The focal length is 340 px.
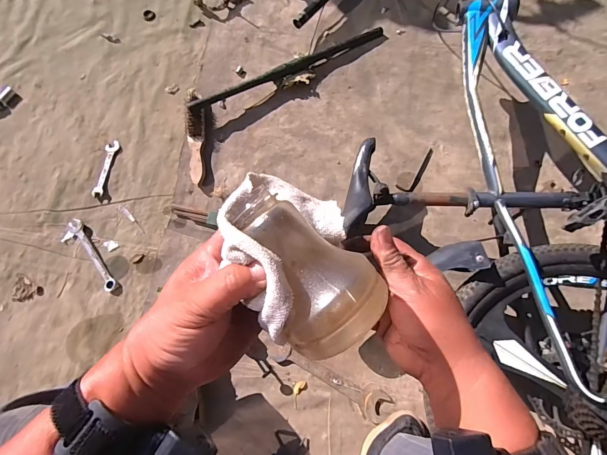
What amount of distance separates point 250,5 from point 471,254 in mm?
888

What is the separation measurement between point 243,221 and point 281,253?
3.3 centimetres

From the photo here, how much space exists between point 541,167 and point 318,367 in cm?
73.1

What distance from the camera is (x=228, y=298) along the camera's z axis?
0.698 ft

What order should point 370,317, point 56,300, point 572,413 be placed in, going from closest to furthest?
point 370,317, point 572,413, point 56,300

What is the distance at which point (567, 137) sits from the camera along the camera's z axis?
0.683 m

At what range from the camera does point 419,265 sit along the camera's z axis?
0.295 meters

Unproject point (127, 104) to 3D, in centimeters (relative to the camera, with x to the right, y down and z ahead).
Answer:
(-46.5, -32.6, 89.8)

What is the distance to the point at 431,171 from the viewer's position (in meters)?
0.848

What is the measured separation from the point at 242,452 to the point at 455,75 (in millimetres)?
1037

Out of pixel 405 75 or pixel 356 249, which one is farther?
pixel 405 75

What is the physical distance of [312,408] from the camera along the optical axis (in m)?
0.698

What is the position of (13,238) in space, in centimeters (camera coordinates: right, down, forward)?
(-69.8, 2.7, 81.9)

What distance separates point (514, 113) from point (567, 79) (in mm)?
187

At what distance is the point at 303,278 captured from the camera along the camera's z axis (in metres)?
0.223

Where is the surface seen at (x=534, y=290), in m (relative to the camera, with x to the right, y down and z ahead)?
(0.404, 0.111, 0.593)

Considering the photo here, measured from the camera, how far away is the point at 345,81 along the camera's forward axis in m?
0.904

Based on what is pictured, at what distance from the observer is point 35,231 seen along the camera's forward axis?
821mm

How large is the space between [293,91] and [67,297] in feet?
2.423

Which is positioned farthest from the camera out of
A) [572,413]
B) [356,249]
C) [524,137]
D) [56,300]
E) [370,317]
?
[524,137]

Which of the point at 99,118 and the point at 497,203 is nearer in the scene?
the point at 497,203

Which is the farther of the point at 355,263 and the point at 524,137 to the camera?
the point at 524,137

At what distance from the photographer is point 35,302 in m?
0.779
